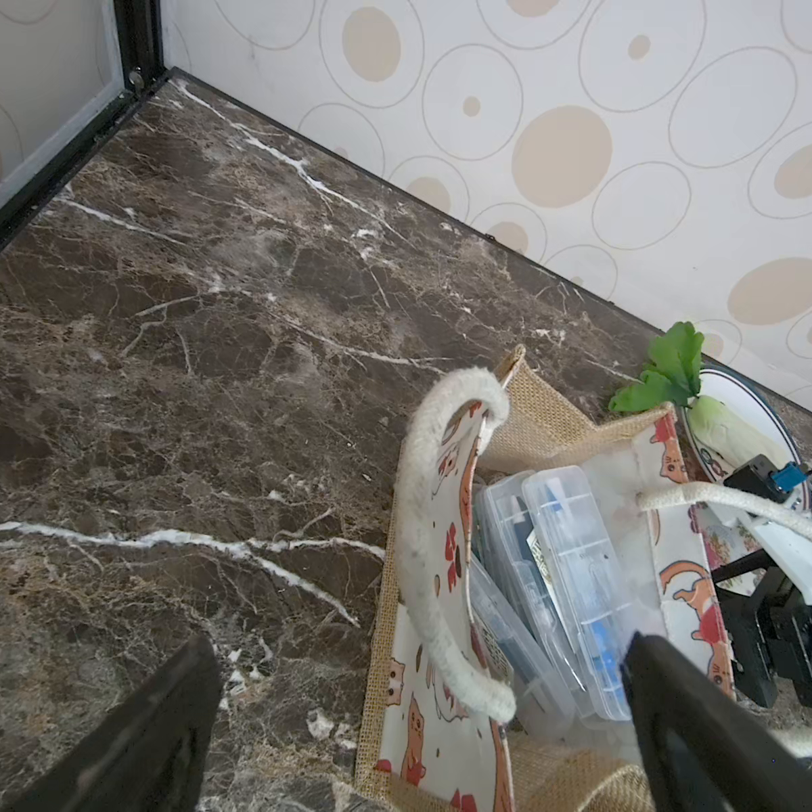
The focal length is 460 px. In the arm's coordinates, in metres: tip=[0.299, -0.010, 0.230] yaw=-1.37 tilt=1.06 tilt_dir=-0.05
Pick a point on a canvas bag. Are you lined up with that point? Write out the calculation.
Canvas bag: pixel (438, 756)
Where the gripper would land, going straight down: (269, 684)
Offset right in the image ≈ 0.075 m
Offset up in the image ≈ -0.029 m
Image right, in the arm's axes = (cos(yaw), sin(yaw)) = (cos(-1.37), sin(-1.37)) = (0.199, -0.980)
Image up, in the arm's axes = (-sin(yaw), cos(yaw)) = (0.980, 0.199)
Move = offset right · image right + offset up · image up = 0.075 · (0.199, -0.980) + (-0.029) · (0.980, 0.199) = (-0.013, -0.079) m
Target = tip + move = (0.299, -0.010) + (-0.013, -0.079) = (0.286, -0.089) m
Length of the move = √((-0.013)² + (-0.079)²) = 0.080 m
Lined up (within 0.02 m)? 0.080 ≥ 0.02, so no
